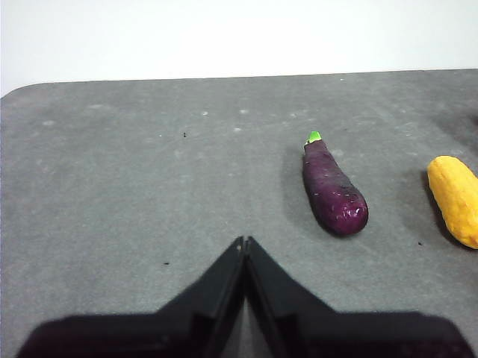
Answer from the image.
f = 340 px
Approach-axis distance from fingertips to the slim purple eggplant located at (334, 190), please. Tell me briefly. About 6.6 inches.
